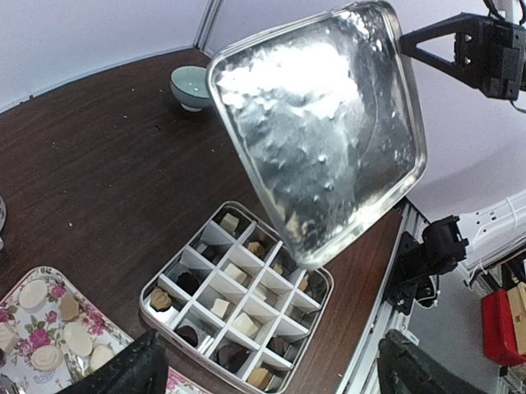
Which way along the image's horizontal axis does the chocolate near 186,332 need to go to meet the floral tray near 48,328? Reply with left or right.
Left
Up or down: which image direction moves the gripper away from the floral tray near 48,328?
Up
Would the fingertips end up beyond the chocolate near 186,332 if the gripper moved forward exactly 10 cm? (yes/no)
No
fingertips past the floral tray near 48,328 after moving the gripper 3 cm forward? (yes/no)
No
